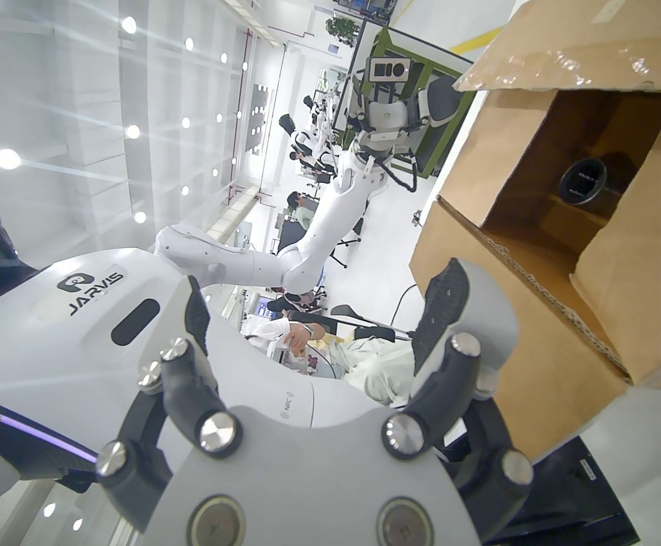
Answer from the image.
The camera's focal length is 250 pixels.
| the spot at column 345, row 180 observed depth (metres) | 0.496 |
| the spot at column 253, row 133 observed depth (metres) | 6.134 |
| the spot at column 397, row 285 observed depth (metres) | 2.055 |
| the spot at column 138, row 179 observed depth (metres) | 4.394 |
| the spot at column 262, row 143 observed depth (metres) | 6.159 |
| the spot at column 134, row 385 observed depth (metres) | 0.256 |
